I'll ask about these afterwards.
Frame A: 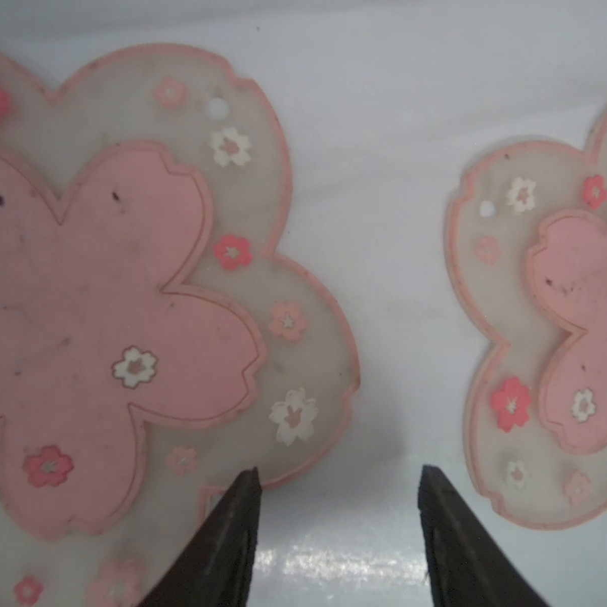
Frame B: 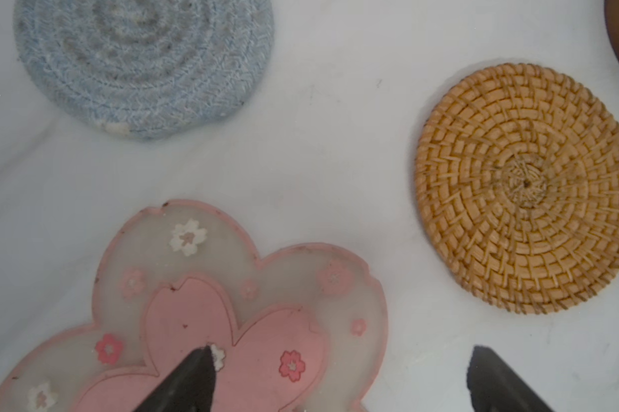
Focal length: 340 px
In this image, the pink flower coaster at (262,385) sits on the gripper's left.
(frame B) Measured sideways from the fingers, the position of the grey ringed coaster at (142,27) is 3.5 in to the left.
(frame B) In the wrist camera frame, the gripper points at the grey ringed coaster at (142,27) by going up.
